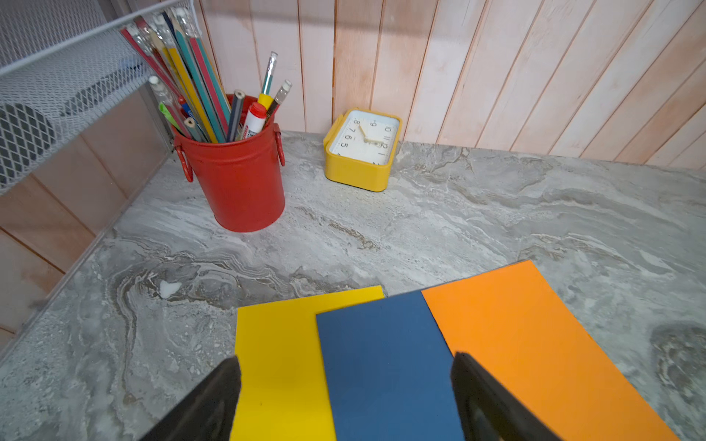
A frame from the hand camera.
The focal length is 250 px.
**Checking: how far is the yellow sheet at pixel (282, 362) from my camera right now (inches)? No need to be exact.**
Somewhere near 9 in.

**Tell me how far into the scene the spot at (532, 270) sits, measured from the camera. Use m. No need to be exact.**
Somewhere near 0.30 m.

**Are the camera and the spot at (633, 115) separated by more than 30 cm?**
Yes.

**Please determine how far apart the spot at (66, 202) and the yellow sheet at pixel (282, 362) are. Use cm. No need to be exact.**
Somewhere around 30 cm.

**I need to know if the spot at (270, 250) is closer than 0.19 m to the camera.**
No.

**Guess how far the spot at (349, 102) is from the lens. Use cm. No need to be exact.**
I'd estimate 42 cm.

